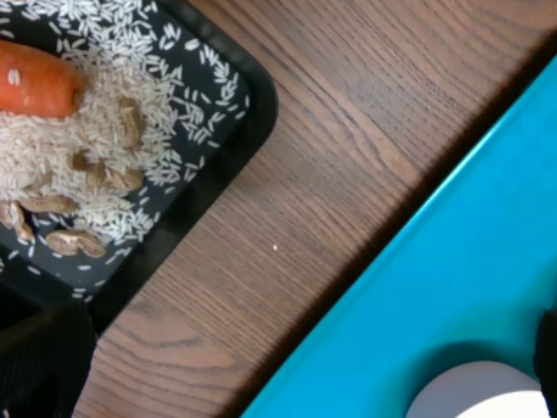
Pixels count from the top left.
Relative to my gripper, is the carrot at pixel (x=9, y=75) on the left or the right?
I'd say left.
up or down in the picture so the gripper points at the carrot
It's up.
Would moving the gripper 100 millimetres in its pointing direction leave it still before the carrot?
Yes
